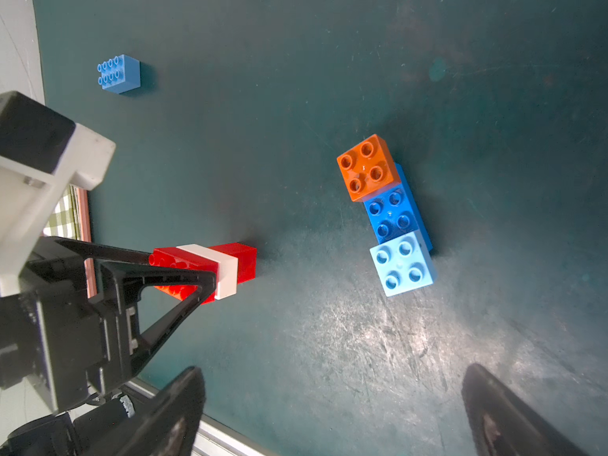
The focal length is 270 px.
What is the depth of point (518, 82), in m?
0.167
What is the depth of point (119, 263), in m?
0.167
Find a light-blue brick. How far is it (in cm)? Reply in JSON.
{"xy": [401, 263], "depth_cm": 17.0}
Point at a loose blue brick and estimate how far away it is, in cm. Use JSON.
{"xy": [118, 74], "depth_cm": 35.8}
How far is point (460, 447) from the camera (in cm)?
19.8
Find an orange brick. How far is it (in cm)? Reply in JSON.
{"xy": [367, 168], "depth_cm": 17.8}
